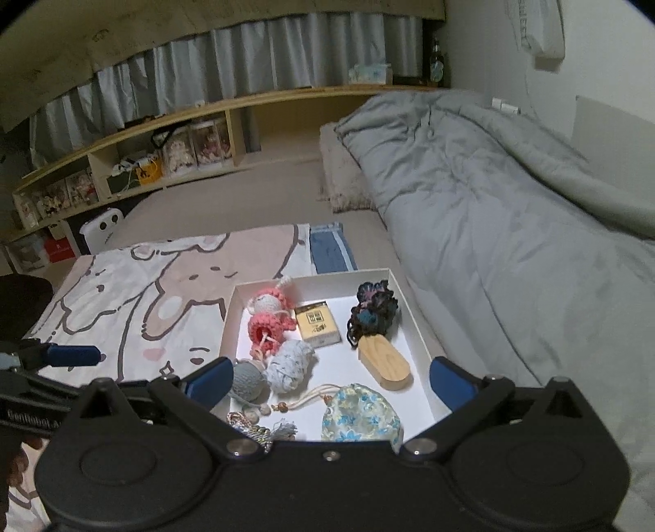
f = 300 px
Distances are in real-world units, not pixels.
straight-line distance the spot at (211,146) to the spot at (389,46) - 38 inches.
depth of the spot at (131,189) - 44 inches.
distance between the spot at (440,480) and the spot at (134,291) - 28 inches.
farther from camera (the spot at (256,461) vs the spot at (211,146)) - The spot at (211,146).
distance between the spot at (131,189) and the spot at (482,57) - 65 inches.
viewer distance to the spot at (134,291) - 23 inches.
